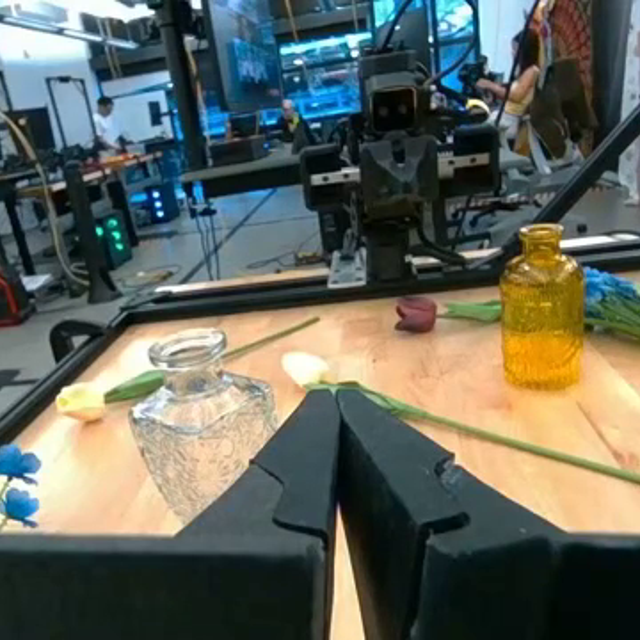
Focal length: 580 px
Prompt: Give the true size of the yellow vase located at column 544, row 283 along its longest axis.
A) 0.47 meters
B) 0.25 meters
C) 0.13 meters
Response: C)

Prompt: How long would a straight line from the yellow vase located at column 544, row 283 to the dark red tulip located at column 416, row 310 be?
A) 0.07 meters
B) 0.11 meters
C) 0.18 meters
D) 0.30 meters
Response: C)

